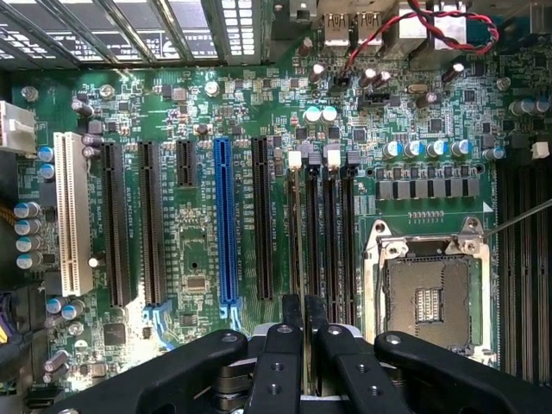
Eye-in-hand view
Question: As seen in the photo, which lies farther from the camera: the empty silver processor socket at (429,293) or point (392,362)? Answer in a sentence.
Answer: Comparing the empty silver processor socket at (429,293) with point (392,362), the object at greater depth is the empty silver processor socket at (429,293).

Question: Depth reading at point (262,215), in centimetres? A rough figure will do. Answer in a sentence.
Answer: In this image, the depth of point (262,215) is roughly 19cm.

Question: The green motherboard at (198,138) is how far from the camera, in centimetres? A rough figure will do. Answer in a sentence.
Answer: The distance between the lens and the green motherboard at (198,138) is 19cm.

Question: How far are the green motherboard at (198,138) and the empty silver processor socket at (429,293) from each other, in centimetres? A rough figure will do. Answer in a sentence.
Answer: The real-world distance between the green motherboard at (198,138) and the empty silver processor socket at (429,293) is approximately 16cm.

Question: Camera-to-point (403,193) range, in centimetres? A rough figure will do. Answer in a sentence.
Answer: Point (403,193) has a depth from the camera of 19cm.

